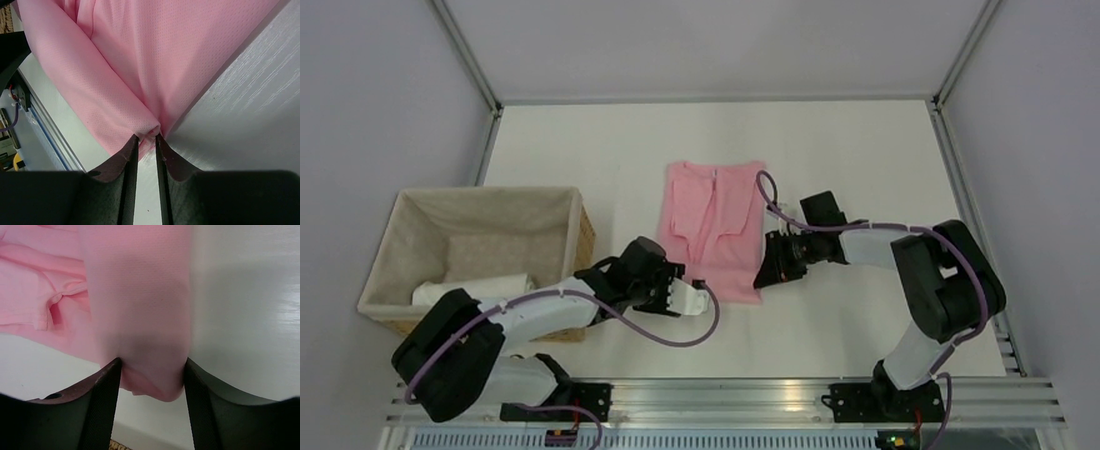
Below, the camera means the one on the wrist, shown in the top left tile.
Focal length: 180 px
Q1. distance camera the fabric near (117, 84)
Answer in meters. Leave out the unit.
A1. 0.152

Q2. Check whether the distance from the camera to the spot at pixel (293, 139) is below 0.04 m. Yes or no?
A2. no

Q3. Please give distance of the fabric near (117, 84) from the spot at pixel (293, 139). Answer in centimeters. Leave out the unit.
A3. 12.1

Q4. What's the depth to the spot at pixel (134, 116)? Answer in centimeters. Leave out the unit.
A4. 13.9

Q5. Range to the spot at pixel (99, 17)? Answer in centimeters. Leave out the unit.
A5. 15.5

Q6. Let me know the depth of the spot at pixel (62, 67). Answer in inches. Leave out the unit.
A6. 6.4

